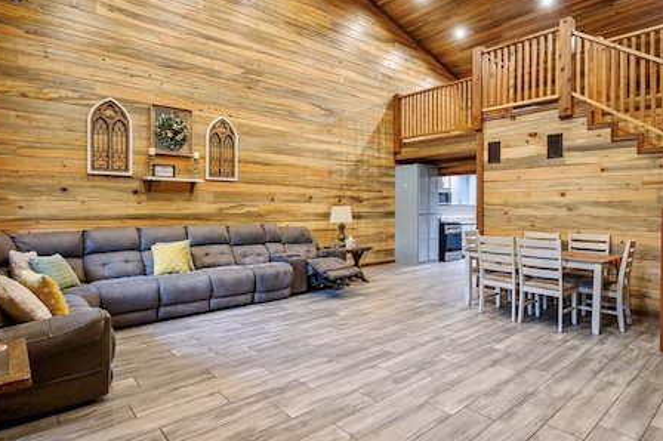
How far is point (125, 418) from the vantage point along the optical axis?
2214 millimetres

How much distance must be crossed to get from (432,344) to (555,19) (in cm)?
701

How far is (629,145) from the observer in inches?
180

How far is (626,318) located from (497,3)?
19.1ft

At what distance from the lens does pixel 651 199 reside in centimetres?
446

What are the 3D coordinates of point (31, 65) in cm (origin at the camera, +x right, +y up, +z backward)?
(-331, 170, -421)

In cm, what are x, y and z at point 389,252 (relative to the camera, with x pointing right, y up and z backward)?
(115, -63, -816)

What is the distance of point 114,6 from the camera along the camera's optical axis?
475cm

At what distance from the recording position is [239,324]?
3.98 m

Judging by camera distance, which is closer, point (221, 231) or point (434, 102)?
point (221, 231)

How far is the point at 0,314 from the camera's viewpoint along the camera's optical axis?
7.74 ft

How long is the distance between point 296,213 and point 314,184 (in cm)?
64

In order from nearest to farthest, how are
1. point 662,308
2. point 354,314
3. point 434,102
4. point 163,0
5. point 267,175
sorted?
point 662,308 < point 354,314 < point 163,0 < point 267,175 < point 434,102

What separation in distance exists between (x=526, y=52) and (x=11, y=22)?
617cm

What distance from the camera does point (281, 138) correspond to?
251 inches

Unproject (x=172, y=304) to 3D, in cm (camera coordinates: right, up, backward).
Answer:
(-168, -87, -414)

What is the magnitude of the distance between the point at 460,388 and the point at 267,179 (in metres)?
4.35

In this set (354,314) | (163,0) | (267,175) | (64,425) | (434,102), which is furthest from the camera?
(434,102)

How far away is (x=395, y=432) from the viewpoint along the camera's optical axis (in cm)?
213

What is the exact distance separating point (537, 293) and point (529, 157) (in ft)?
6.71

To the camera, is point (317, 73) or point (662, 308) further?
point (317, 73)

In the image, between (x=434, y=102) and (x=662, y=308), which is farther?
(x=434, y=102)

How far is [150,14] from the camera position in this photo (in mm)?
5030
